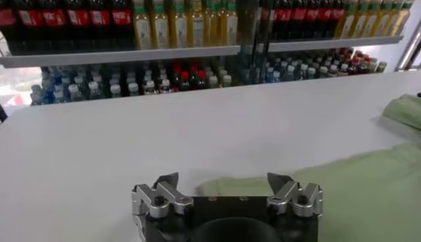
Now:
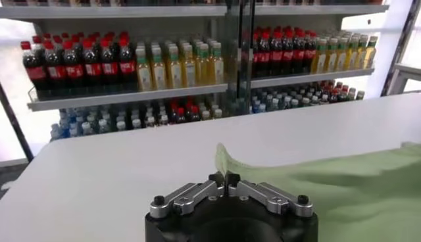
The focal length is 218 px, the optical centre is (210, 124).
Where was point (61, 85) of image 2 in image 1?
[38, 35]
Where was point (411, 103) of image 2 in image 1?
out of view
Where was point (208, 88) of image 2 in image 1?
[217, 49]
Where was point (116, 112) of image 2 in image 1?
[109, 74]
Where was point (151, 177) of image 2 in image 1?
[168, 170]
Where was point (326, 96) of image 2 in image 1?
[345, 66]
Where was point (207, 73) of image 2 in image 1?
[217, 31]
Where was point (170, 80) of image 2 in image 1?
[174, 37]
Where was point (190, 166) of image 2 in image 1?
[221, 154]
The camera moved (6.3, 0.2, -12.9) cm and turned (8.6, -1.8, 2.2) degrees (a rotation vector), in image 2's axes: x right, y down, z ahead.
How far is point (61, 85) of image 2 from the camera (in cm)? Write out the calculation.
Match in image 1: (38, 35)
Lens distortion: small
With the camera's turn undone = (38, 35) rotated by (-8.6, 1.8, -2.2) degrees = (54, 79)
Shift in x = 54 - 61 = -7 px, too small to triangulate
Depth ~ 92.1 cm
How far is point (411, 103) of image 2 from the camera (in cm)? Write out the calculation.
Match in image 1: out of view, so can't triangulate
Depth ~ 66.4 cm
